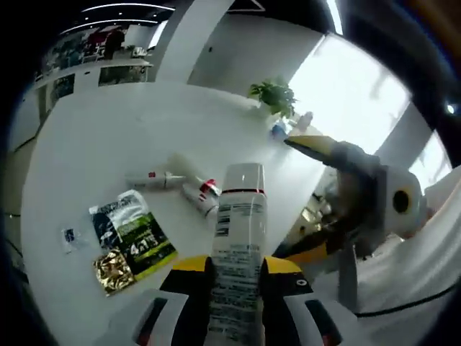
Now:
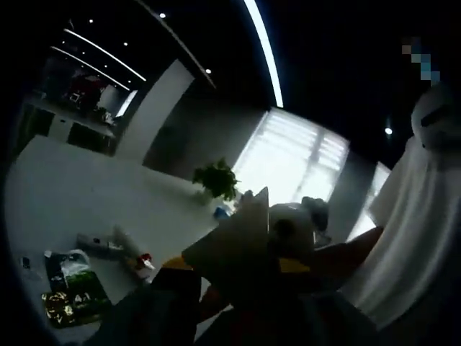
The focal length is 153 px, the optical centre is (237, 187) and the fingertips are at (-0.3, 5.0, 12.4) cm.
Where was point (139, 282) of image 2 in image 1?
[204, 214]
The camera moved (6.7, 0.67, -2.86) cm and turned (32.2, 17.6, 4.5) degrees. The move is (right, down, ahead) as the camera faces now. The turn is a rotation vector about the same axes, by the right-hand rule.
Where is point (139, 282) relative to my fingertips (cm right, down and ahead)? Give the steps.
Match in image 1: (204, 214)
Lens distortion: too large to triangulate
Estimated depth ~ 21.9 cm
Right of the camera ~ -20.2 cm
Down from the camera ~ 19.4 cm
From the fingertips = (right, down, depth) - fingertips = (-20.2, 19.4, 21.9) - (-0.3, 5.0, 12.4) = (-19.9, 14.4, 9.5) cm
Would closing now pinch that exact spot? no
